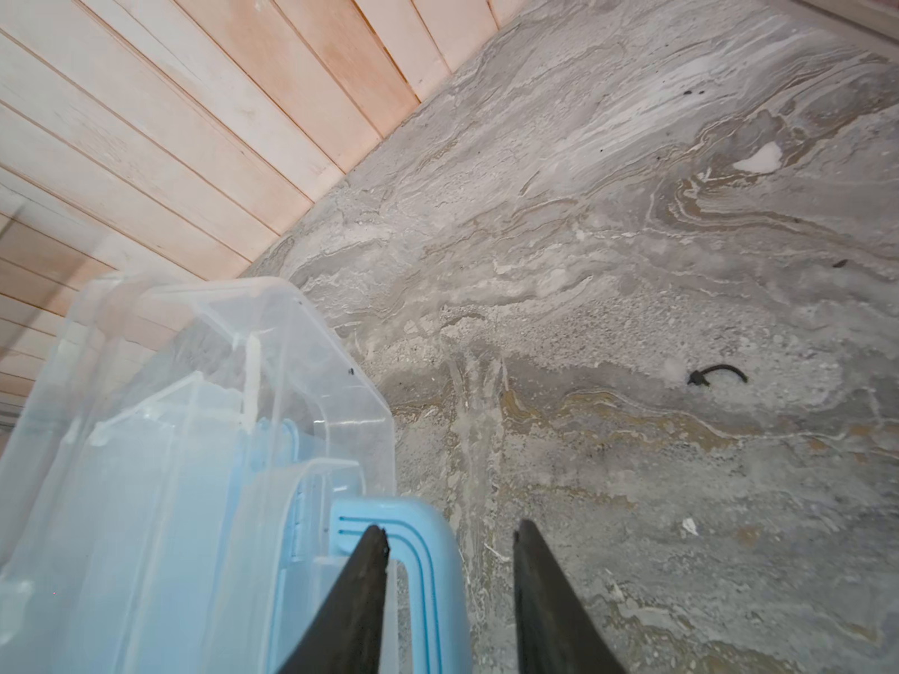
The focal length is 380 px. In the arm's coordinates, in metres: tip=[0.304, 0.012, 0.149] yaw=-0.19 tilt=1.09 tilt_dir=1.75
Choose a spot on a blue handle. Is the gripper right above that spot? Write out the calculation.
Blue handle: at (442, 623)
Where the gripper would land: (435, 546)
Gap right in the picture ≈ 0.007 m
Gap up in the picture ≈ -0.014 m
Picture right, in the arm's axes = (cos(yaw), sin(yaw)) = (cos(-0.19), sin(-0.19)) = (0.982, -0.189)
Picture up, in the arm's axes = (-sin(yaw), cos(yaw)) = (0.189, 0.982)
Move = gap right · picture right + gap up · picture up = 0.007 · (0.982, -0.189) + (-0.014) · (0.189, 0.982) = (0.004, -0.015) m
Target = tip + move = (0.304, 0.012) + (0.004, -0.015) = (0.308, -0.003) m
Distance to move = √(0.004² + (-0.015)²) = 0.016 m
Lined up (within 0.02 m)? 0.016 < 0.02, so yes
